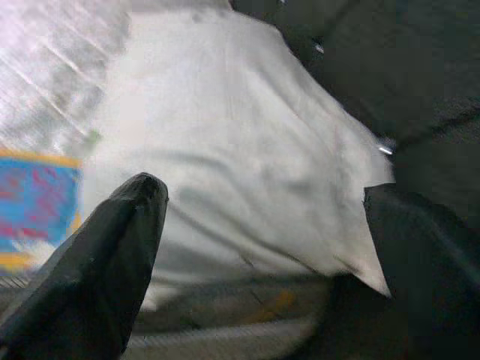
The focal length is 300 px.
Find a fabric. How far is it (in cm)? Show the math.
Position in the image: (211, 108)
Edges: (86, 163), (375, 144)
Apparent span = √((375 - 86)² + (163 - 144)²) = 290 px
Real span ≈ 28.0 cm
Depth = focal length · real span / apparent span = 300 · 28.0 / 290 = 29.0 cm
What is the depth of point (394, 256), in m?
0.09
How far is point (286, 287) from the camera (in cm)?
33.5
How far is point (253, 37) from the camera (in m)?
0.40
